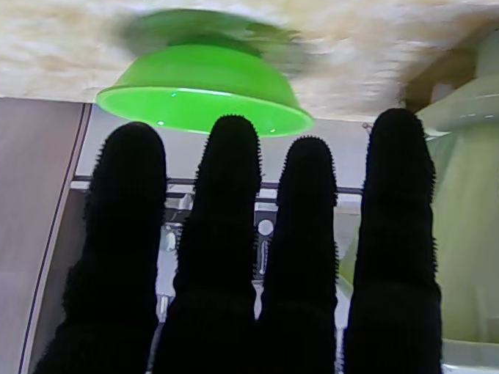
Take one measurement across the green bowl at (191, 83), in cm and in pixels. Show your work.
True size ~ 12.8 cm
Edges: (116, 83), (293, 93)
Size in pixels = sqrt((293 - 116)**2 + (93 - 83)**2) = 177 px
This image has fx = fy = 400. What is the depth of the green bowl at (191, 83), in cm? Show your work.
Depth = focal length * true size / size in pixels = 400 * 12.8 / 177 = 28.9 cm
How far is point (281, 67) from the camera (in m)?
0.372
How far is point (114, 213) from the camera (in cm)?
8.8
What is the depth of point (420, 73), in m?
0.359
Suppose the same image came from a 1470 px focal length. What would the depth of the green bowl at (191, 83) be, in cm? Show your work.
Depth = focal length * true size / size in pixels = 1470 * 12.8 / 177 = 106.3 cm
